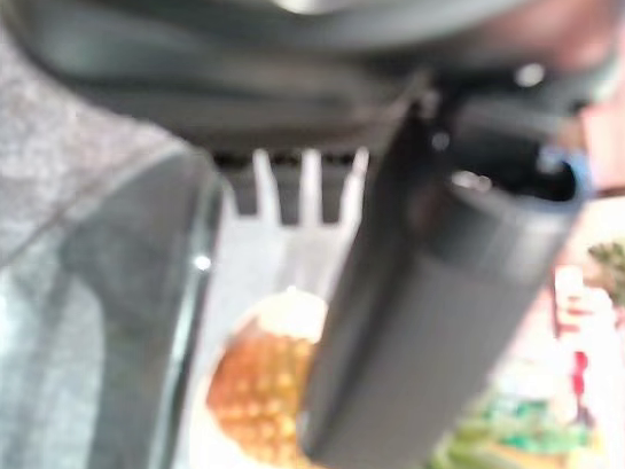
What depth does the camera see the spot at [356, 435] at? I need it in inches. Tell me briefly.
Answer: Somewhere near 2.8 inches.
What depth does the camera see the spot at [37, 455] at? I need it in inches. Tell me briefly.
Answer: Somewhere near 7.3 inches.
What depth does the camera see the spot at [350, 362] at? I need it in inches. Tell me briefly.
Answer: Somewhere near 2.6 inches.
What depth does the camera see the spot at [299, 435] at? I need it in inches. Tell me briefly.
Answer: Somewhere near 3.3 inches.
What depth does the camera see the spot at [448, 400] at? I need it in inches. Tell me briefly.
Answer: Somewhere near 2.5 inches.
What depth does the camera see the spot at [156, 431] at? I need it in inches. Tell me briefly.
Answer: Somewhere near 9.0 inches.
Camera distance of the spot at [289, 404]? I need it in inches. Tell me briefly.
Answer: It's roughly 7.5 inches from the lens.
